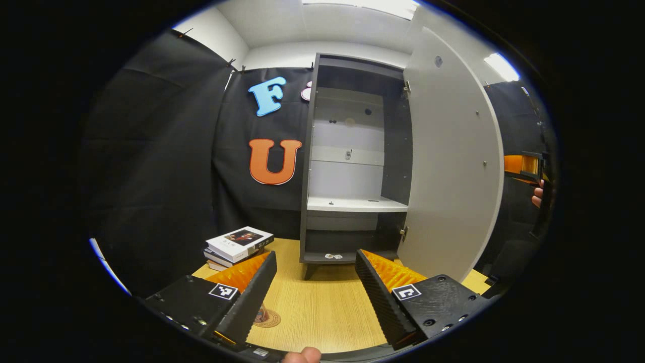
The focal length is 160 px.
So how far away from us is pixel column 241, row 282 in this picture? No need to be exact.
8 cm.
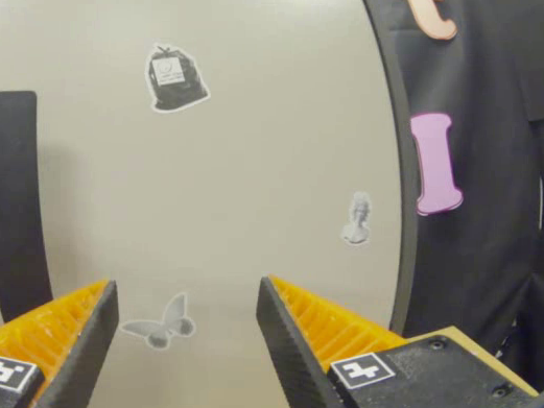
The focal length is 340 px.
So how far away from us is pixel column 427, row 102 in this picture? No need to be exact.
88 cm.
